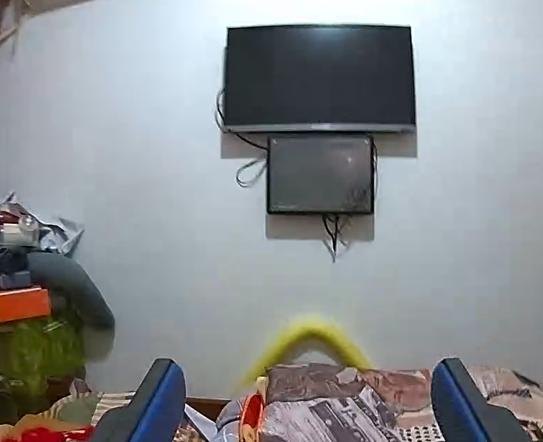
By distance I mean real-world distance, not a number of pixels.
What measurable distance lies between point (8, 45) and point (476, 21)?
7.280 feet

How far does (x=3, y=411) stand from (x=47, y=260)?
63.9 cm

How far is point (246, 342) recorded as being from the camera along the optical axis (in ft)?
5.46

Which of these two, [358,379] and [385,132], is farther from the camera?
[385,132]

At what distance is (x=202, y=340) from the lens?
66.37 inches

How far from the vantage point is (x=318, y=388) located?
2.737 feet

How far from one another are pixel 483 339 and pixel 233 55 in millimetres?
1503

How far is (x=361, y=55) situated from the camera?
1.52 meters

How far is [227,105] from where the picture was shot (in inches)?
62.31

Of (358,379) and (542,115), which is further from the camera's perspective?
(542,115)

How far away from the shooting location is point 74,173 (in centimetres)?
174.3

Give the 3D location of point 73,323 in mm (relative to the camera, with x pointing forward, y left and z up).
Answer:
(1648, 843, -412)

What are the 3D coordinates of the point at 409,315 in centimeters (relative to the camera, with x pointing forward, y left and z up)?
(158.8, -53.6, -36.4)

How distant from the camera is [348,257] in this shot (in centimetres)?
161.3

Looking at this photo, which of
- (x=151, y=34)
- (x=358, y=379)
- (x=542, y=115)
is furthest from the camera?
(x=151, y=34)

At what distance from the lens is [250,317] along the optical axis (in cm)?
166.1

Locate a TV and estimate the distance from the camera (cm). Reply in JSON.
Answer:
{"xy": [319, 77], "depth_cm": 154.1}

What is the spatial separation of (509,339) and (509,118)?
91.4cm
